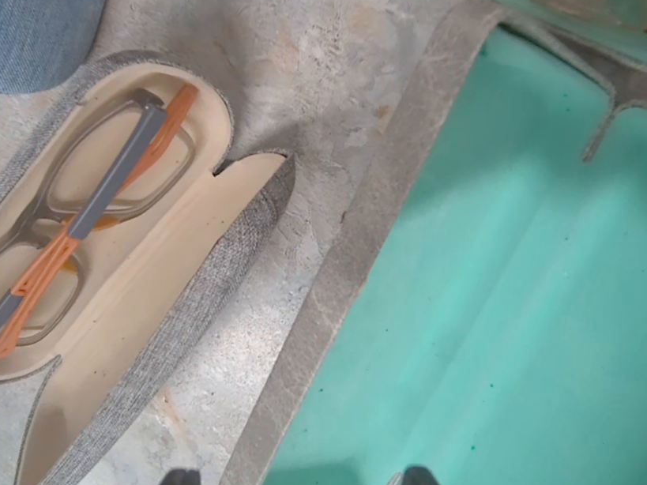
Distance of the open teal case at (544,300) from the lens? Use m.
Around 0.179 m.
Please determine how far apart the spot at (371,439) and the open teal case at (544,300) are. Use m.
Roughly 0.078 m.
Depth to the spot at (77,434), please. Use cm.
It's roughly 18.4 cm from the lens.
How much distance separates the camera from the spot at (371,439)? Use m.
Looks like 0.205 m.
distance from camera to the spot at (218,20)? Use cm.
Depth: 19.2 cm.
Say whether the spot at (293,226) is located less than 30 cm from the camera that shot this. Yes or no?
yes
